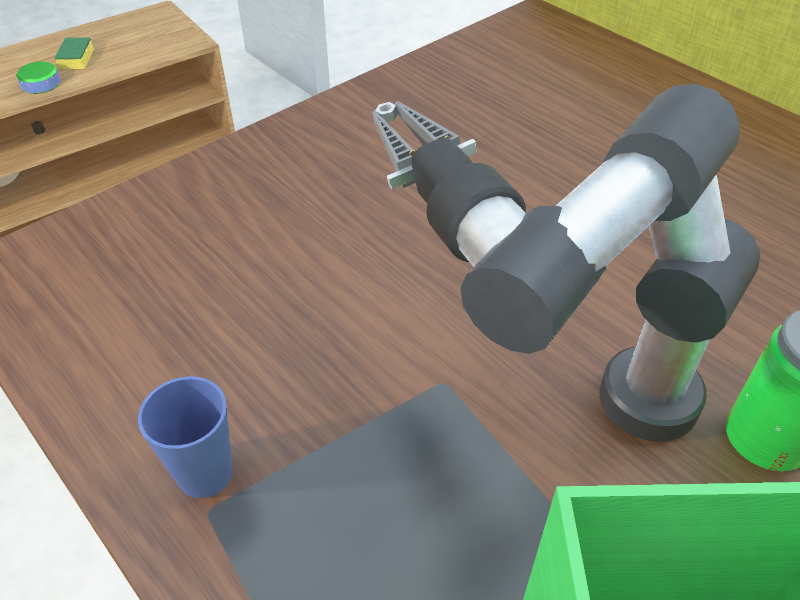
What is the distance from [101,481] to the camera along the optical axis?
72.3 centimetres

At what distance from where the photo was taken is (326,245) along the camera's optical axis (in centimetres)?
94.9

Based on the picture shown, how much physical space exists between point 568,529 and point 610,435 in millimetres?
323

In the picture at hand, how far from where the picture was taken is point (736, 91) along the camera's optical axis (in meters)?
1.19

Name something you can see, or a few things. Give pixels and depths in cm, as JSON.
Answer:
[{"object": "nut", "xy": [387, 111], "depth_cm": 75.2}]

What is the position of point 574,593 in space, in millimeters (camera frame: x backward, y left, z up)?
(-430, -99, -167)

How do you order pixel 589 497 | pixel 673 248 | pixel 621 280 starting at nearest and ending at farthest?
pixel 589 497 → pixel 673 248 → pixel 621 280

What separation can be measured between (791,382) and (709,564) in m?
0.19

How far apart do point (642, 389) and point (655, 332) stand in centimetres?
7.7

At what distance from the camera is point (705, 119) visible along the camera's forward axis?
56.6 centimetres

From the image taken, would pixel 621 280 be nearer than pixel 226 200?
Yes

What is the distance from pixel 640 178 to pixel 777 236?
50.4 centimetres

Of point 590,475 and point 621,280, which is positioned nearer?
point 590,475

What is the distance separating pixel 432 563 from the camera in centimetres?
66.7

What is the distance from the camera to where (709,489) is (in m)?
0.47

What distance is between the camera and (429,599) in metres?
0.65

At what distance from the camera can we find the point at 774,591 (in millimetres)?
582

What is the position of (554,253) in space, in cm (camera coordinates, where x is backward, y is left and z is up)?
(-52.9, -10.8, 3.2)
